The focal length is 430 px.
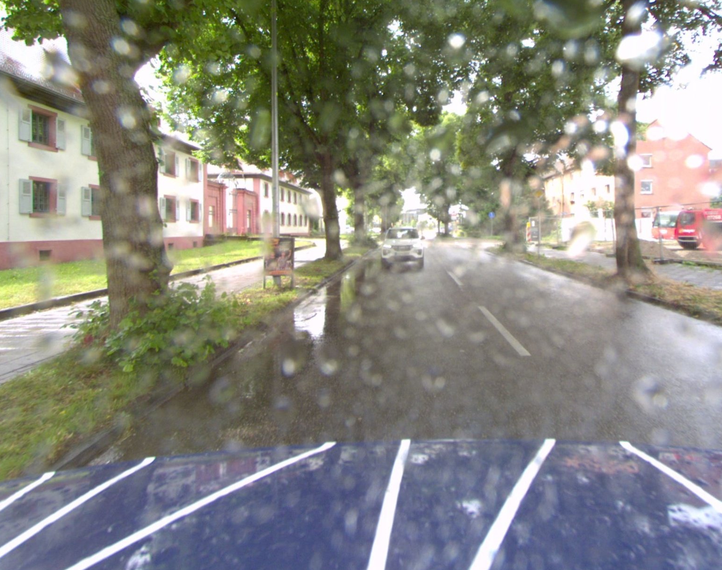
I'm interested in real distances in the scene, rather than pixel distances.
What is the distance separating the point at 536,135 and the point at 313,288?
15.9 metres

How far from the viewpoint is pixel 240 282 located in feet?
40.8

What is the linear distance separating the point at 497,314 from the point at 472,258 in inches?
492

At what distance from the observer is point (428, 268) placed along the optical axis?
15759mm

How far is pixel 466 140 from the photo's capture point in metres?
25.8

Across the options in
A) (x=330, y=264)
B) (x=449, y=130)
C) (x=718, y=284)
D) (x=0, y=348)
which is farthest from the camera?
(x=449, y=130)

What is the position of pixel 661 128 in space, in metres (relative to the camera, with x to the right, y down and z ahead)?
(30.99, -15.81, 39.13)

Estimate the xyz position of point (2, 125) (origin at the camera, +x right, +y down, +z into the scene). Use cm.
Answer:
(-1341, -613, 1709)

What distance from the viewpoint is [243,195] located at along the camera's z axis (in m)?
41.1

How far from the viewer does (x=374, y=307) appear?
8.81 m

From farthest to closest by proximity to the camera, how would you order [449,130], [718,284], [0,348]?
[449,130] > [718,284] > [0,348]

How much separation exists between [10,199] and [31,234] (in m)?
1.66

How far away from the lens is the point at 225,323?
5.33 meters

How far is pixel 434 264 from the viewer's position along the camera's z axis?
55.5 feet

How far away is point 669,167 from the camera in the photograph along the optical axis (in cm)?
3955

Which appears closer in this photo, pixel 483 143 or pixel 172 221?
pixel 483 143

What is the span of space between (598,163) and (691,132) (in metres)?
30.9

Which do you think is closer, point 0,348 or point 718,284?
point 0,348

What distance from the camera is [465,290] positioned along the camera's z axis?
10536 mm

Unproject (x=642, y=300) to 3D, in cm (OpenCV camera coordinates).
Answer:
(590, 33, 844)

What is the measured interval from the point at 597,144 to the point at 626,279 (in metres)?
11.3

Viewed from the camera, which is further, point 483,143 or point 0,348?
point 483,143

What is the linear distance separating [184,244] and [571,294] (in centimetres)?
2686
